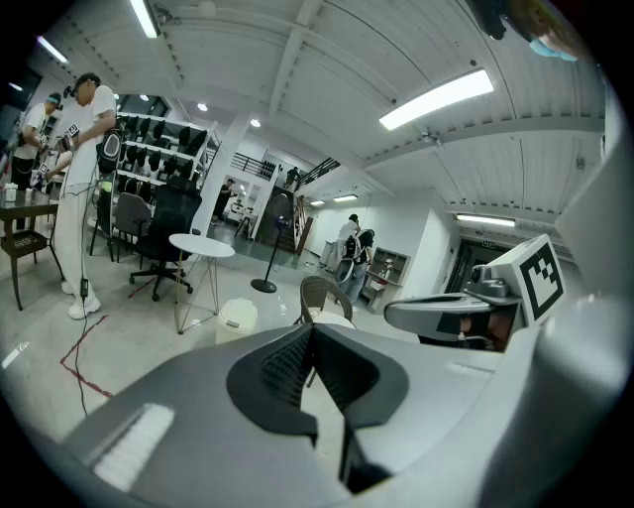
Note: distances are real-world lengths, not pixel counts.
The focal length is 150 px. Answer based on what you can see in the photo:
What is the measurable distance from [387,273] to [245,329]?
3046mm

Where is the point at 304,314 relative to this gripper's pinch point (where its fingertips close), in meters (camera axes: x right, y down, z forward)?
(-0.070, 0.344, 0.812)

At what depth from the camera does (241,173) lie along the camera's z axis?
268.39 inches

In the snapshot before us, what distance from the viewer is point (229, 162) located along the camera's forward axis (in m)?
1.94

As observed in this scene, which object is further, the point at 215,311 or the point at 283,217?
the point at 283,217

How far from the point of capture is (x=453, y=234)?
3378 mm

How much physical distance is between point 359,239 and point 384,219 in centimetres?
165.0

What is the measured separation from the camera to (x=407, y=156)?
1.88 m

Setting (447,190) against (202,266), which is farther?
(447,190)

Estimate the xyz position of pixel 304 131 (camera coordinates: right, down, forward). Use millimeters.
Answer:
(-176, -2225, 2312)

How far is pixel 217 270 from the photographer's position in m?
2.10

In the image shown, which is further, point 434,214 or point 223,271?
point 434,214

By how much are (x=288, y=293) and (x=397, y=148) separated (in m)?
3.06

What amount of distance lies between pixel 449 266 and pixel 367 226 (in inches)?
116.43

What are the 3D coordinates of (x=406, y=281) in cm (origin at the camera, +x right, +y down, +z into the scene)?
(187.0, 58.4, 272.4)

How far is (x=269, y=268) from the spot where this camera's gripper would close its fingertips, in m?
2.23

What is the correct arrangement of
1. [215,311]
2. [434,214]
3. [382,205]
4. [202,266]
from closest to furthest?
[215,311], [202,266], [434,214], [382,205]

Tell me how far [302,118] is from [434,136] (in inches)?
82.19

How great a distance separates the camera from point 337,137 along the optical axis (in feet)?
7.82

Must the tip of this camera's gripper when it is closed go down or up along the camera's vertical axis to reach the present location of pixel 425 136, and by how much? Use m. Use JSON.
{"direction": "up", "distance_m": 1.362}

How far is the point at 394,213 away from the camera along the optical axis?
3.36m

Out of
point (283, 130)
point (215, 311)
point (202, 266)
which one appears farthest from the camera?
point (283, 130)

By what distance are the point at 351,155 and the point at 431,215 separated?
2123 mm

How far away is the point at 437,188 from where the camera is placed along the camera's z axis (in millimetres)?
2523

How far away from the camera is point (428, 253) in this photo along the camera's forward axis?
9.461ft

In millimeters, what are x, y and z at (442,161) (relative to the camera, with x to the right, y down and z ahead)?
(2092, -1492, 1775)

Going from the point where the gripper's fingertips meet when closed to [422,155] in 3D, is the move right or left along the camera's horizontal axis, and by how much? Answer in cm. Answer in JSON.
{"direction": "right", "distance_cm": 177.5}
